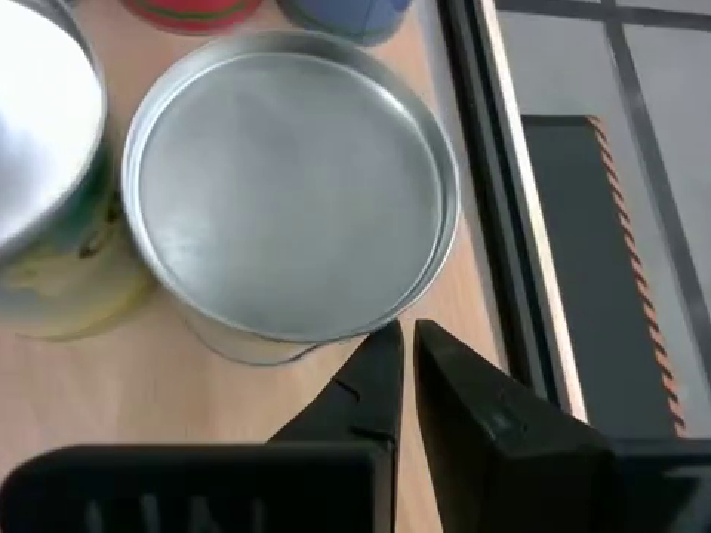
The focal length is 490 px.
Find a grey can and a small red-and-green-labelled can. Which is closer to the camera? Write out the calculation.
Grey can: pixel (291, 190), depth ≈ 11.7 cm
Small red-and-green-labelled can: pixel (202, 22), depth ≈ 20.2 cm
Depths: 11.7 < 20.2
Answer: grey can
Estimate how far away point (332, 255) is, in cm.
11.5
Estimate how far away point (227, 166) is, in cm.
11.5
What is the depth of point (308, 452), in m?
0.037
